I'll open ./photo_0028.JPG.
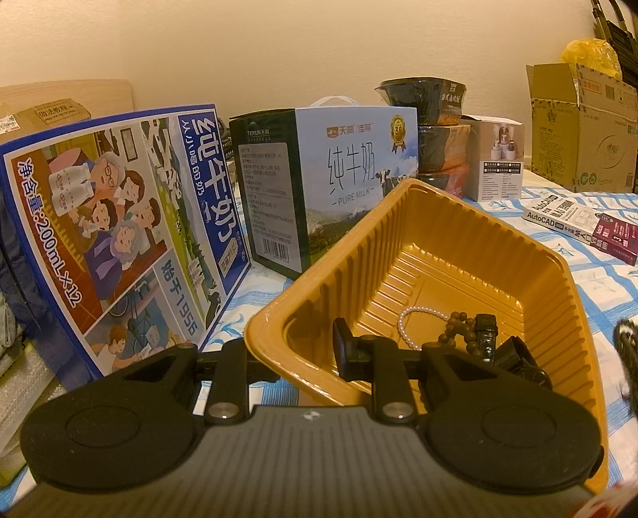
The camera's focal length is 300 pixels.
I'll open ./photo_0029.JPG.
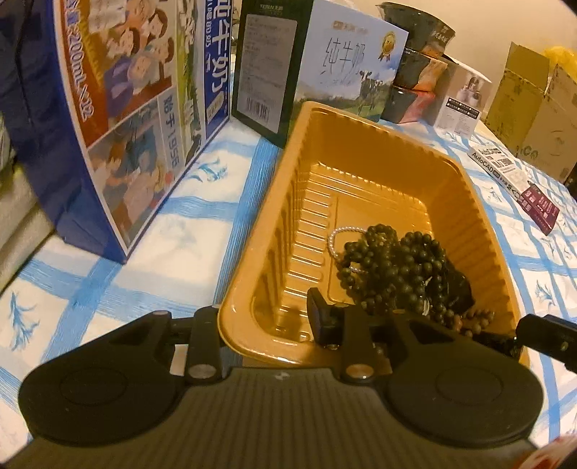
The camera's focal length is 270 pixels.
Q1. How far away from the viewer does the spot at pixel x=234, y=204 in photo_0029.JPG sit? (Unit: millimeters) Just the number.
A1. 260

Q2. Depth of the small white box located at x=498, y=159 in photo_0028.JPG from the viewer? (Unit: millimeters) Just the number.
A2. 530

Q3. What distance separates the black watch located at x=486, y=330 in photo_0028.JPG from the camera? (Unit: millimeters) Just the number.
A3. 192

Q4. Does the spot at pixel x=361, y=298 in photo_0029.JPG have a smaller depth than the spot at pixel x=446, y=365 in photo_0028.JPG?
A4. Nope.

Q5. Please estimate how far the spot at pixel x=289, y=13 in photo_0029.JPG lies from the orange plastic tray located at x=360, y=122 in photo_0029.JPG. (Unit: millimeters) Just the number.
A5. 151

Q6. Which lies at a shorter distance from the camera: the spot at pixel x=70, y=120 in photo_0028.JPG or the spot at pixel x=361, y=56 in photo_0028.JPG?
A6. spot at pixel x=70, y=120 in photo_0028.JPG

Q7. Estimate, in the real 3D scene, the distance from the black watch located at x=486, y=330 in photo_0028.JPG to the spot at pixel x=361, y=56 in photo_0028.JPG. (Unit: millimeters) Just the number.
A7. 1131

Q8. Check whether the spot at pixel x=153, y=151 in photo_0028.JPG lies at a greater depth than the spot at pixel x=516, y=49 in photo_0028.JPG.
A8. Nope.

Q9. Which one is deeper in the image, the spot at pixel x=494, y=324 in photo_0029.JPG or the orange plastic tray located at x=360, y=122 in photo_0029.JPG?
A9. orange plastic tray located at x=360, y=122 in photo_0029.JPG

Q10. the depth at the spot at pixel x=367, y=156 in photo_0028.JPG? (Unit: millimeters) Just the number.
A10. 360

